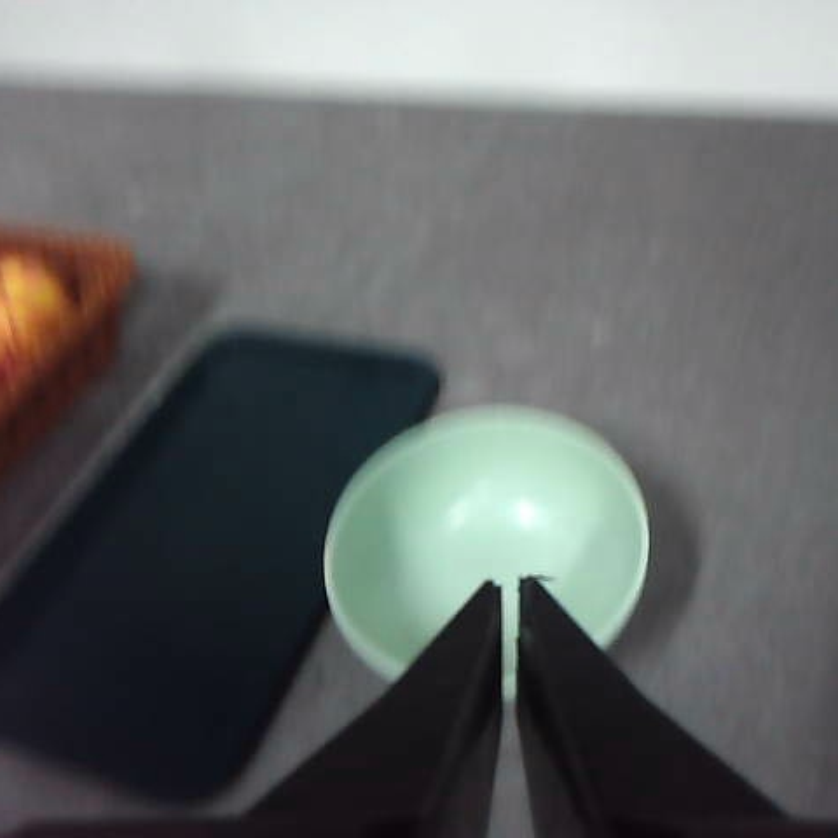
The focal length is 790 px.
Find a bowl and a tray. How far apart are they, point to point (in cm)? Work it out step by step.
Bowl: pixel (484, 526), depth ≈ 40.2 cm
Tray: pixel (180, 559), depth ≈ 39.9 cm
Offset in the image plane ≈ 15.3 cm
Depth offset = 40.2 - 39.9 = 0.3 cm
Distance = sqrt(offset in the image plane^2 + depth offset^2) = sqrt(15.3^2 + 0.3^2) = 15.3 cm
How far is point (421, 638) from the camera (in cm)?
36.0
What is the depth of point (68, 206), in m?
0.626
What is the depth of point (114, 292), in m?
0.466
